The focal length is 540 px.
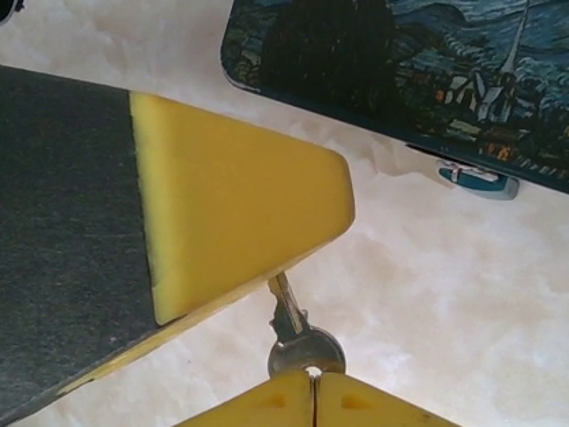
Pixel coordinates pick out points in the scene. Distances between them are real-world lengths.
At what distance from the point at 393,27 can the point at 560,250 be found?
106mm

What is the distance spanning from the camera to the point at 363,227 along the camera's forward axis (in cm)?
23.9

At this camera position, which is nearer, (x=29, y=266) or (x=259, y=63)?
(x=29, y=266)

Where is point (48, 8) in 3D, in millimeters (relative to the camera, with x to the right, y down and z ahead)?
(-167, -145, 384)

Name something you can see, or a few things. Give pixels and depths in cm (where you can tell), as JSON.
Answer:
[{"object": "key", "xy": [303, 349], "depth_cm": 10.6}, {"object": "starry-night tin", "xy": [531, 18], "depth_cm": 13.1}, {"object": "padlock", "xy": [479, 182]}]

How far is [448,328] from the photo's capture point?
216 mm

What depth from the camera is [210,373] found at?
287 mm

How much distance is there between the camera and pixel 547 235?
196mm

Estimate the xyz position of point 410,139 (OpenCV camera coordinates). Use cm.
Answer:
(3.6, -2.1, 15.0)

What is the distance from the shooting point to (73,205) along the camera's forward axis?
8.1cm

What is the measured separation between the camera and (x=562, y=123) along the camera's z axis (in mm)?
127

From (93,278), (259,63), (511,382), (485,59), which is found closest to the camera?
(93,278)

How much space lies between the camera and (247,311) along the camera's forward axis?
0.28 m

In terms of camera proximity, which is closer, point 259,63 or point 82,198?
point 82,198

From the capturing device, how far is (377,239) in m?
0.24

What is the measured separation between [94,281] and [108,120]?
2.4 cm

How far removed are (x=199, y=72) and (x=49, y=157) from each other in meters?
0.23

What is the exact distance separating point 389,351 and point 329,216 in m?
0.15
